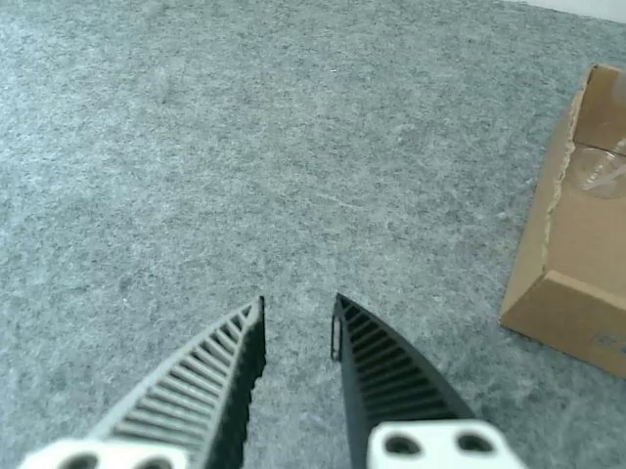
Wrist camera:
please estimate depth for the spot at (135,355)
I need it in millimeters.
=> 192 millimeters
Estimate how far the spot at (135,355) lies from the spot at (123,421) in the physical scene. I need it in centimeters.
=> 11.7 centimeters
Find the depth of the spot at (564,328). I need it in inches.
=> 7.2 inches
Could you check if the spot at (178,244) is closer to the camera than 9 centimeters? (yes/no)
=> no
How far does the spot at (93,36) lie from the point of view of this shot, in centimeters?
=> 28.7 centimeters
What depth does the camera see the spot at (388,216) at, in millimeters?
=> 225 millimeters
